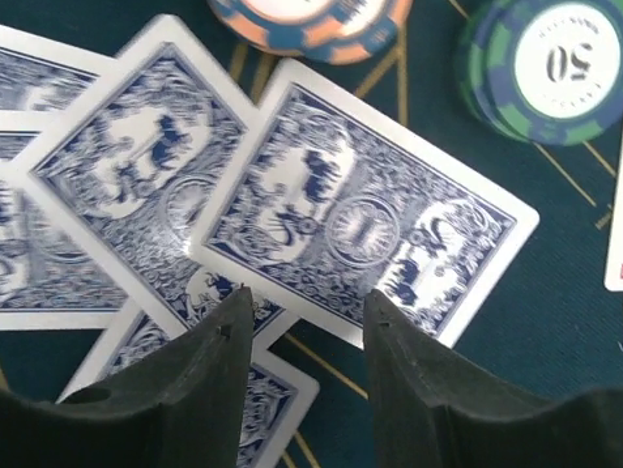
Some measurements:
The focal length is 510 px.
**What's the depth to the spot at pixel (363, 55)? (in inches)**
5.4 inches, roughly.

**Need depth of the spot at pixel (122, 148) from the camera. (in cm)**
I'd say 14.0 centimetres.

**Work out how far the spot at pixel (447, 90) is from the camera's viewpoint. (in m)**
About 0.143 metres from the camera.

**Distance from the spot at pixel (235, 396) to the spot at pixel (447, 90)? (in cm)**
9.8 centimetres or so.

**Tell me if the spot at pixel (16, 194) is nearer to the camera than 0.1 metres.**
no

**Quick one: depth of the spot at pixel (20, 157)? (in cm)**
I'd estimate 13.9 centimetres.

